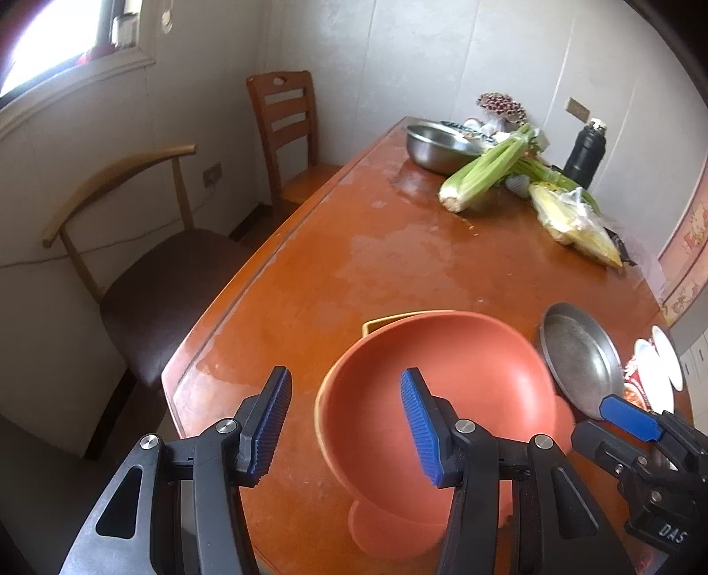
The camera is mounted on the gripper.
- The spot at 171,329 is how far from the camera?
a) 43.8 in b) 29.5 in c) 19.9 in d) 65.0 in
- c
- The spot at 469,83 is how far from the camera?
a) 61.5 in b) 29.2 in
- b
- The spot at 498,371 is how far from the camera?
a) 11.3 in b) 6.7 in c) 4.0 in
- b
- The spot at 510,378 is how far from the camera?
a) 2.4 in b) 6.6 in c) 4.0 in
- b
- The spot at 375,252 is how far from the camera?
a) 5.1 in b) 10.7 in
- b
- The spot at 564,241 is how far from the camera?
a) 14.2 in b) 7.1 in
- a
